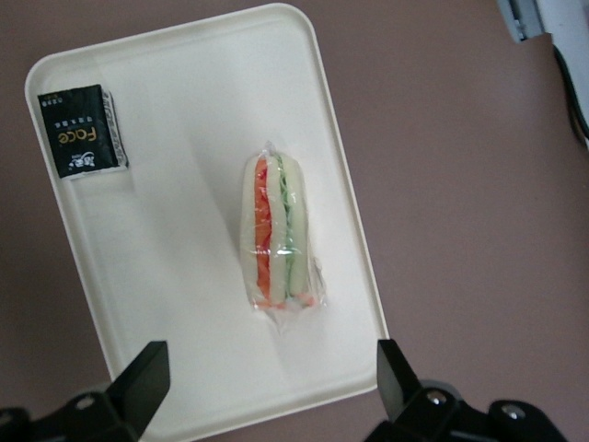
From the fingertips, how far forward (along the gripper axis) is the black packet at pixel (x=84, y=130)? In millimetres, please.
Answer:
157 mm
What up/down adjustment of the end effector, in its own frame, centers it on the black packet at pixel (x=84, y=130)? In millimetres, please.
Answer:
Up 111 mm
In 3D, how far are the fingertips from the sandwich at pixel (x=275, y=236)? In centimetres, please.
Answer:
11.9 cm
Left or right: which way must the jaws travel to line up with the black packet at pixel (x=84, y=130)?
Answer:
Left
